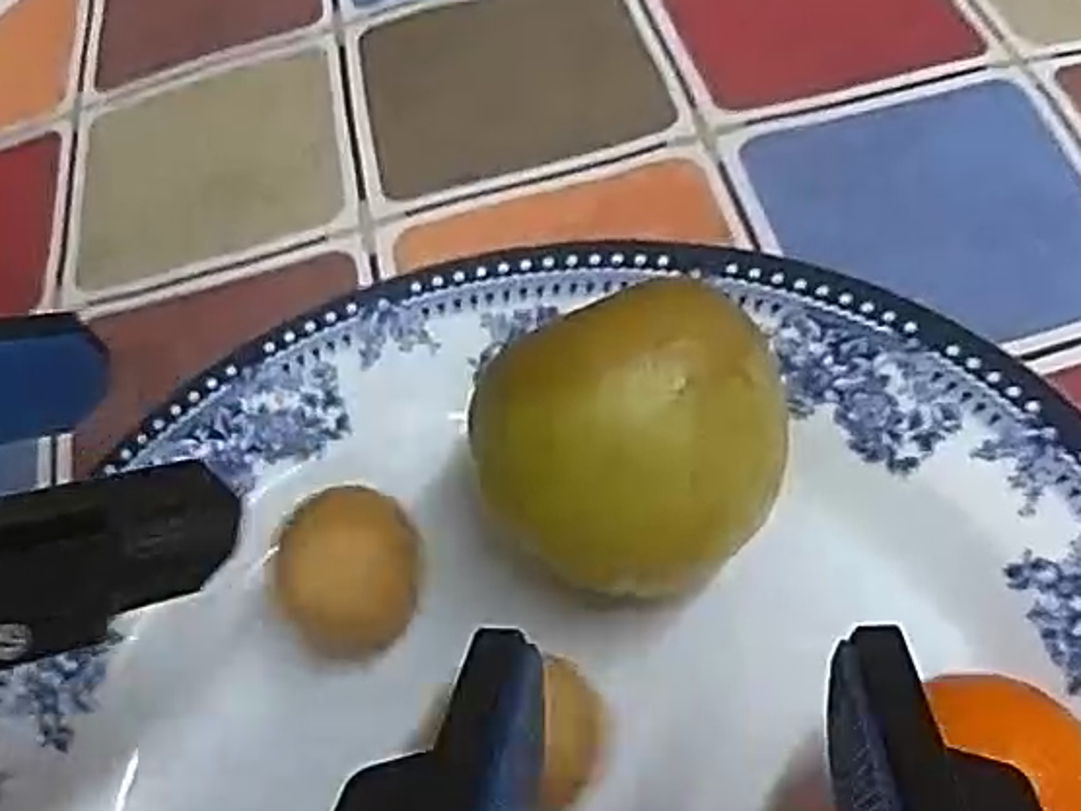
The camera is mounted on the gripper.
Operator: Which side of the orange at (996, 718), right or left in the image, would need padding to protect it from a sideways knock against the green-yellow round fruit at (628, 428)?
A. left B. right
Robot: A.
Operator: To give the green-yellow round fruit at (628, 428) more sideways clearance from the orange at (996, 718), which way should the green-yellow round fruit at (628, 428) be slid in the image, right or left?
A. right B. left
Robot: B.
